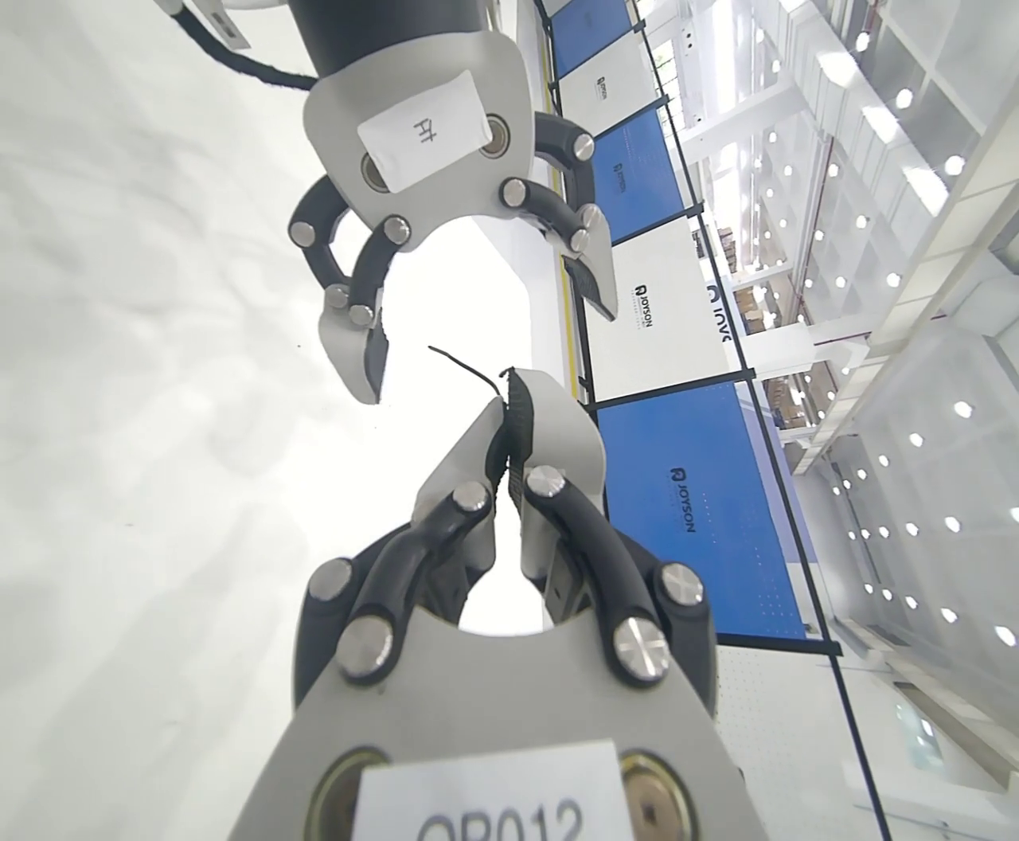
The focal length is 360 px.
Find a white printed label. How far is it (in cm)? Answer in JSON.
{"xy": [420, 132], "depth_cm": 11.4}
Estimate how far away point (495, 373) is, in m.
0.47
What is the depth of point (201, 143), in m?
0.23
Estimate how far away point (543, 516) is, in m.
0.08
